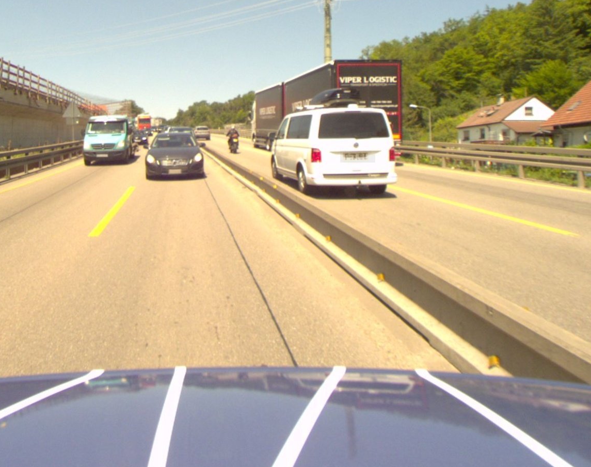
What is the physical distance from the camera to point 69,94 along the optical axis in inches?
1421

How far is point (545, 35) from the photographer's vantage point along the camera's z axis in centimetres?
7540

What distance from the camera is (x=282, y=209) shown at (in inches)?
333

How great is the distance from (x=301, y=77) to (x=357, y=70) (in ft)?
18.7

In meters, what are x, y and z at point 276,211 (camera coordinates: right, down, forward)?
(-0.41, -0.41, 8.68)

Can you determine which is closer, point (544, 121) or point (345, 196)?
point (345, 196)

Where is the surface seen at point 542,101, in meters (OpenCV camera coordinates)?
(26.81, -15.43, 59.32)

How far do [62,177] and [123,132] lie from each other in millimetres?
5601

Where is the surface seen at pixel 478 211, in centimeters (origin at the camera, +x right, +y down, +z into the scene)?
(330, -53, 1017)

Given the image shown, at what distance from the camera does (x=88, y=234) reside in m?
7.21

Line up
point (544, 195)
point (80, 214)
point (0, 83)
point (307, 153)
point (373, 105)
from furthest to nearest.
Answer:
point (0, 83)
point (544, 195)
point (307, 153)
point (373, 105)
point (80, 214)

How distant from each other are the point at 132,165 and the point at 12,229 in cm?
1293

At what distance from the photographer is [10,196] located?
440 inches

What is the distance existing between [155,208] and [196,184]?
4.29 metres

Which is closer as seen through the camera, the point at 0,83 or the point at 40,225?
the point at 40,225

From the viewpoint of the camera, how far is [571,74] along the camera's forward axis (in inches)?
2630

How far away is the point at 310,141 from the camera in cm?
1058

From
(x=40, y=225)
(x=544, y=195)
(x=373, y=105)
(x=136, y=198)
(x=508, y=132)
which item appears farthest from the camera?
(x=508, y=132)

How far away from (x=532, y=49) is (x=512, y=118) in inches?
932

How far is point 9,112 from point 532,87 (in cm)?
6745

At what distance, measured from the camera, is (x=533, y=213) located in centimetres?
1005

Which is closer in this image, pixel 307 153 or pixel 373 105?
pixel 373 105

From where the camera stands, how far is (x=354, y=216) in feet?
30.5
